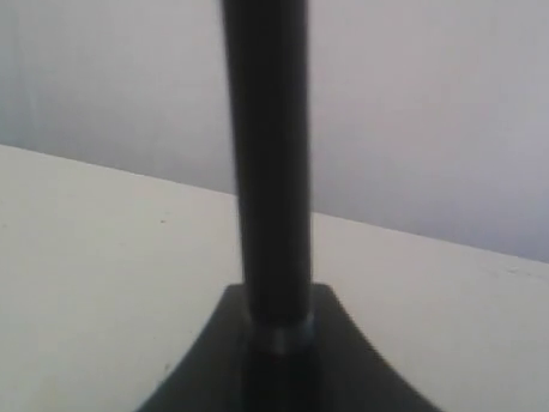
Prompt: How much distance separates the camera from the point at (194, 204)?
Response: 61.5 cm

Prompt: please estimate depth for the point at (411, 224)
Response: 70.8 cm

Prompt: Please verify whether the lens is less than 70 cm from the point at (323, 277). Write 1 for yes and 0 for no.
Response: 1

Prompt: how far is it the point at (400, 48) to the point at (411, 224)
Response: 21.3 cm

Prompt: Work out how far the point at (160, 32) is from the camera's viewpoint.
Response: 65.4 cm

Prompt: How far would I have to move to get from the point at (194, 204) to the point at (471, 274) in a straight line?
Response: 28.6 cm

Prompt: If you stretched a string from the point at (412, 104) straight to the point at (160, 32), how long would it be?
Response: 29.1 cm

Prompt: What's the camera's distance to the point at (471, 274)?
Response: 58.7 cm

